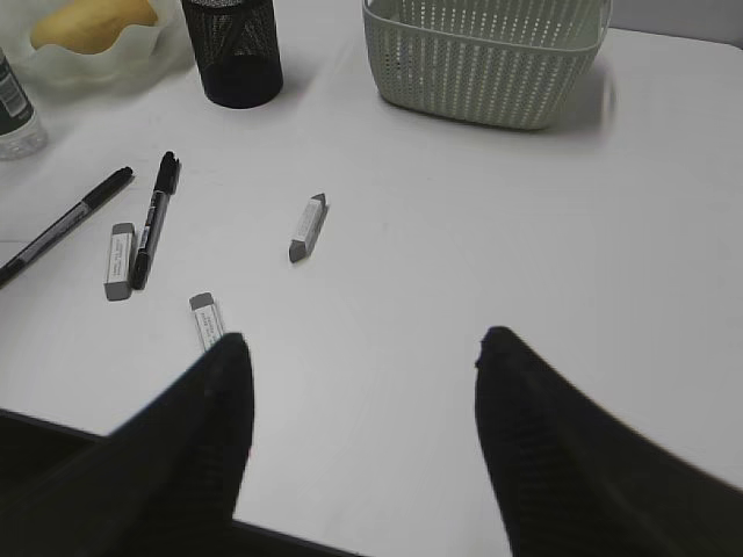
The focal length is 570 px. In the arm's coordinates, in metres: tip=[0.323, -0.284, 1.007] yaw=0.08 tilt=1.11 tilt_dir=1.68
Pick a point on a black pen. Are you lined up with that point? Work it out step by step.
Black pen: pixel (166, 182)
Going straight down, the gripper lands: below the picture
Error right in the picture ≈ -0.163 m
Error up in the picture ≈ 0.275 m
Picture right, in the arm's axes = (cos(yaw), sin(yaw)) = (cos(0.08), sin(0.08)) = (0.997, 0.080)
Picture up, in the arm's axes = (-sin(yaw), cos(yaw)) = (-0.080, 0.997)
Move = error right × picture right + error up × picture up = -0.163 × (0.997, 0.080) + 0.275 × (-0.080, 0.997) = (-0.185, 0.261) m
Target = tip + move = (0.323, -0.284) + (-0.185, 0.261) = (0.138, -0.023) m
Length of the move = √((-0.185)² + 0.261²) = 0.320 m
Lined up (within 0.02 m)? 0.320 ≥ 0.02, so no
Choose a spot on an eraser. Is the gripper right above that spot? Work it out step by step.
Eraser: pixel (117, 284)
Going straight down, the gripper lands: below the picture
Error right in the picture ≈ -0.174 m
Error up in the picture ≈ 0.174 m
Picture right, in the arm's axes = (cos(yaw), sin(yaw)) = (cos(0.08), sin(0.08)) = (0.997, 0.080)
Picture up, in the arm's axes = (-sin(yaw), cos(yaw)) = (-0.080, 0.997)
Move = error right × picture right + error up × picture up = -0.174 × (0.997, 0.080) + 0.174 × (-0.080, 0.997) = (-0.187, 0.160) m
Target = tip + move = (0.323, -0.284) + (-0.187, 0.160) = (0.136, -0.124) m
Length of the move = √((-0.187)² + 0.160²) = 0.246 m
Lined up (within 0.02 m)? 0.246 ≥ 0.02, so no
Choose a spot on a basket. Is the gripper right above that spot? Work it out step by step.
Basket: pixel (493, 63)
Going straight down, the gripper lands: below the picture
Error right in the picture ≈ 0.099 m
Error up in the picture ≈ 0.345 m
Picture right, in the arm's axes = (cos(yaw), sin(yaw)) = (cos(0.08), sin(0.08)) = (0.997, 0.080)
Picture up, in the arm's axes = (-sin(yaw), cos(yaw)) = (-0.080, 0.997)
Move = error right × picture right + error up × picture up = 0.099 × (0.997, 0.080) + 0.345 × (-0.080, 0.997) = (0.071, 0.352) m
Target = tip + move = (0.323, -0.284) + (0.071, 0.352) = (0.394, 0.068) m
Length of the move = √(0.071² + 0.352²) = 0.359 m
Lined up (within 0.02 m)? 0.359 ≥ 0.02, so no
